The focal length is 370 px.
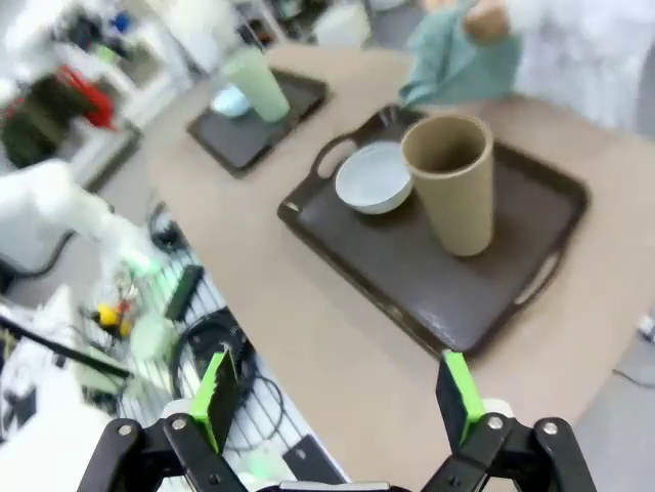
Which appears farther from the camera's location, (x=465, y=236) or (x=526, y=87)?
(x=526, y=87)

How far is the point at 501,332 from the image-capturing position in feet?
1.229

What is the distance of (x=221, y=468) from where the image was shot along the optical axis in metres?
0.073

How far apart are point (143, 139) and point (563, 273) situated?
412.6 cm

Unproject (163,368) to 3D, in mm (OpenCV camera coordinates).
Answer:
(-378, 254, 746)

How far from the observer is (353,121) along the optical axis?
665mm

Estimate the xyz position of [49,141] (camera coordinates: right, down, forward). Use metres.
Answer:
(-2.905, -1.156, 2.908)

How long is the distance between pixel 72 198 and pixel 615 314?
3.362ft

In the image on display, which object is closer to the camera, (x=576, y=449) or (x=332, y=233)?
(x=576, y=449)

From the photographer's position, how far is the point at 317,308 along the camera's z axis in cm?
49.5

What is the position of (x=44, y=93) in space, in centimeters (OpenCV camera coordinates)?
(-286.2, -159.7, 264.3)

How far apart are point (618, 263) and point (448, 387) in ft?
1.226

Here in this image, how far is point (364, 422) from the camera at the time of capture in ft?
1.273

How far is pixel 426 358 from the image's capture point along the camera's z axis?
0.399 m

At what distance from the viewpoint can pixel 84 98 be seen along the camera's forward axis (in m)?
2.964

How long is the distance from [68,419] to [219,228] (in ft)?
2.132

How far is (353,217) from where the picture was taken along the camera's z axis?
540mm

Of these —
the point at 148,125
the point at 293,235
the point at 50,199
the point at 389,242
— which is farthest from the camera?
the point at 148,125

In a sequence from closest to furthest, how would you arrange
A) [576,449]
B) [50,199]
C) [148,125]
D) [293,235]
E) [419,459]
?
[576,449]
[419,459]
[293,235]
[50,199]
[148,125]

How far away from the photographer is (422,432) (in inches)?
14.08

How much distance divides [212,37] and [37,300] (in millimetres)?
3374

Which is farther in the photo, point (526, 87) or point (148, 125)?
point (148, 125)

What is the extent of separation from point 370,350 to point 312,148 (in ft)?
1.330
